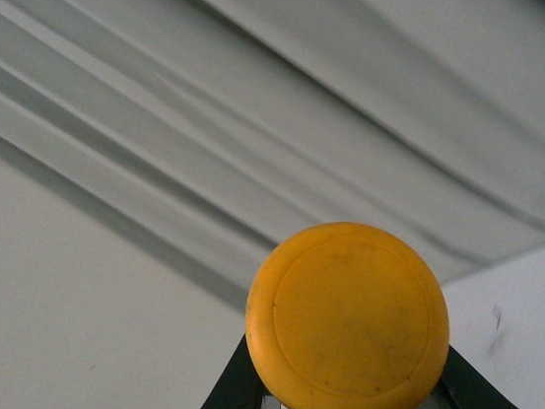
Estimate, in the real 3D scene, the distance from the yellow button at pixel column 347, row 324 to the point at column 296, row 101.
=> approximately 400mm
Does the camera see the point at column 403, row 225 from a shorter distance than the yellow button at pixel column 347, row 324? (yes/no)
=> no
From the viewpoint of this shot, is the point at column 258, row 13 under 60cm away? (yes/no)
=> yes
